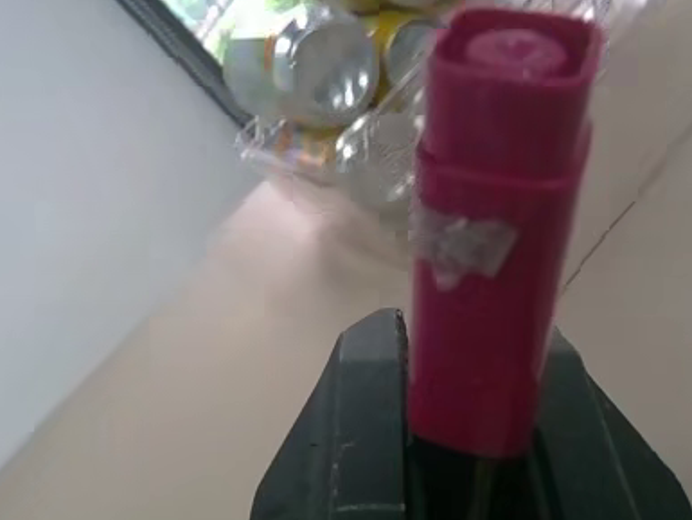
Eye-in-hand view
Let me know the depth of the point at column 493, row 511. 6.6 cm.
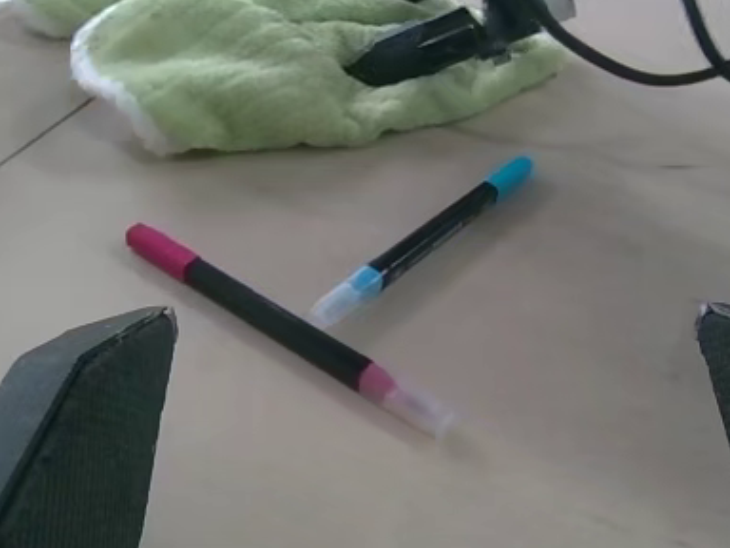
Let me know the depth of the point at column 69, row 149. 31.5 cm.
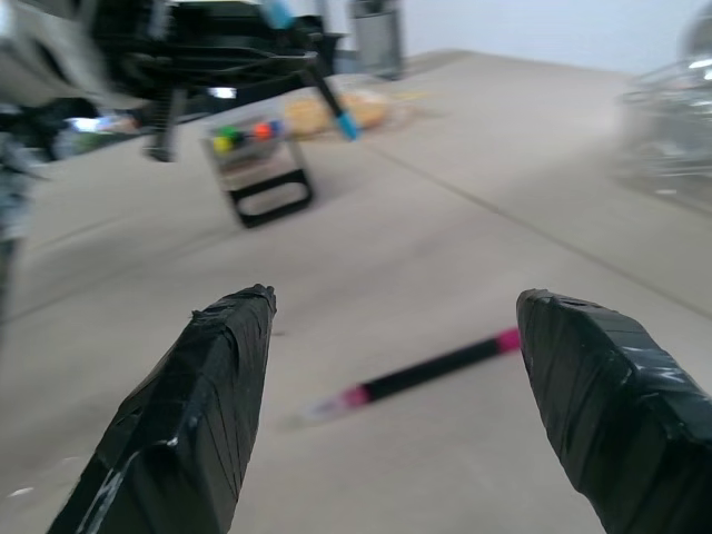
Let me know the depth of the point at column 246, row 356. 7.9 cm.
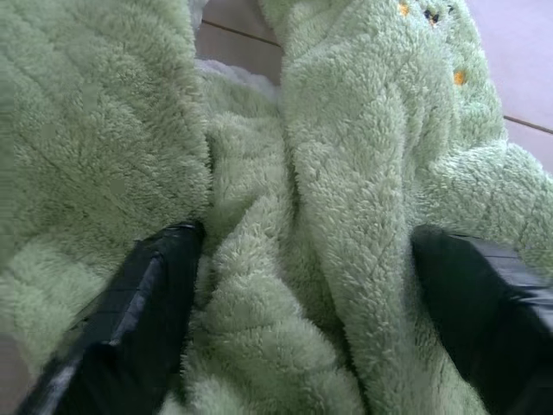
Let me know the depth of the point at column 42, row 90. 8.3 cm.
